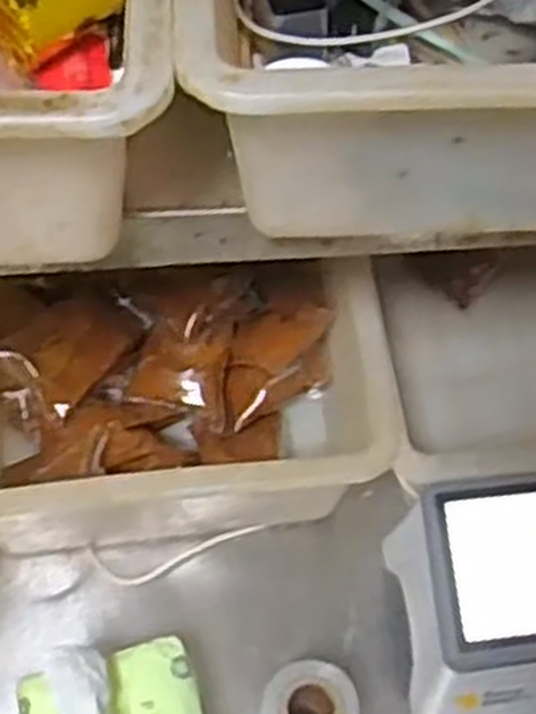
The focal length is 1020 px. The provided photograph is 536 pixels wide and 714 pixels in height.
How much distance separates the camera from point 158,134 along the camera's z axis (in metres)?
0.49

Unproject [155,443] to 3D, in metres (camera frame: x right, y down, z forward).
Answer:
(-0.072, 0.054, 0.691)

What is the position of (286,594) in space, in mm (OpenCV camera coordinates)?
(14, 149, 677)

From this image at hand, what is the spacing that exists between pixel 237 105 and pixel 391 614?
423 mm

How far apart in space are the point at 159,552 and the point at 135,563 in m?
0.02

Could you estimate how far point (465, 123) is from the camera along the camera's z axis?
404 millimetres

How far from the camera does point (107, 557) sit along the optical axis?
2.285ft

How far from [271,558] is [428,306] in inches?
9.59

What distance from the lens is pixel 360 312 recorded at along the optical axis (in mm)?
671

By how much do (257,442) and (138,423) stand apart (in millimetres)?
79

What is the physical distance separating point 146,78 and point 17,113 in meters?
0.04

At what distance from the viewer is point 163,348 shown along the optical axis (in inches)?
28.00

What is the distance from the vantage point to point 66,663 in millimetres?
564

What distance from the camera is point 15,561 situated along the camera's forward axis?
0.69m

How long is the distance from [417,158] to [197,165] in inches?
4.50

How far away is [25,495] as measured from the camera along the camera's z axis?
1.986 feet

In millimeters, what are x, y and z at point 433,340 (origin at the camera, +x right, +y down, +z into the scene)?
(132, -14, 808)

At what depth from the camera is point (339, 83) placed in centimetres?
36.4
